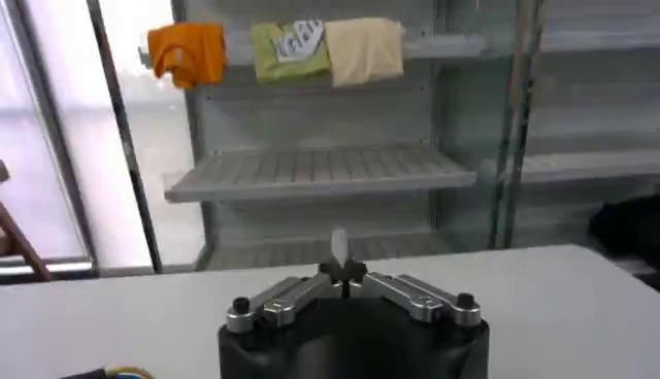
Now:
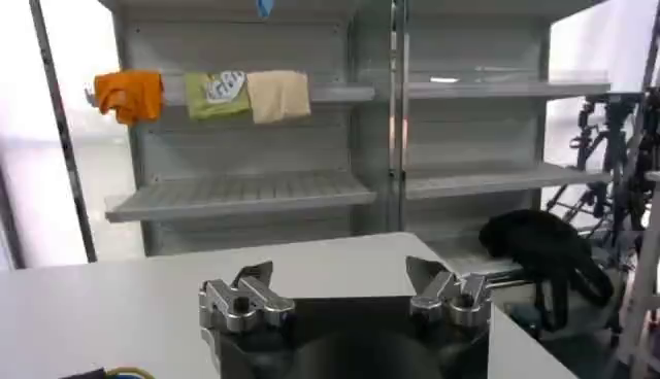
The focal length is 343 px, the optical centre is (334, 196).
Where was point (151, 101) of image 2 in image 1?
[211, 61]
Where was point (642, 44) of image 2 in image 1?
out of view
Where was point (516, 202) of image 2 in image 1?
[637, 185]
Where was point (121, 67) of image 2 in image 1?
[176, 19]
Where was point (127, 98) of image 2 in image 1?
[184, 57]
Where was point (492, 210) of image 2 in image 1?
[608, 194]
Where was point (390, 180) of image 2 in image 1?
[502, 158]
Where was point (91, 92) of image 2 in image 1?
[144, 50]
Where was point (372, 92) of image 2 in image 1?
[483, 45]
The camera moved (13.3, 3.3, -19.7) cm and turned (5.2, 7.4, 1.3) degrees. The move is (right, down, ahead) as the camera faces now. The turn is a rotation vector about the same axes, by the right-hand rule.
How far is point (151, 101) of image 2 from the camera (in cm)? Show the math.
In image 1: (211, 61)
Lens distortion: small
With the camera's turn undone = (211, 61) rotated by (-5.2, -7.4, -1.3) degrees = (160, 93)
Parallax in x = 160 - 151 = 9 px, too small to triangulate
Depth by eye ≈ 102.8 cm
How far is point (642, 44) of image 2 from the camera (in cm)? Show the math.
In image 1: out of view, so can't triangulate
Depth by eye ≈ 200.8 cm
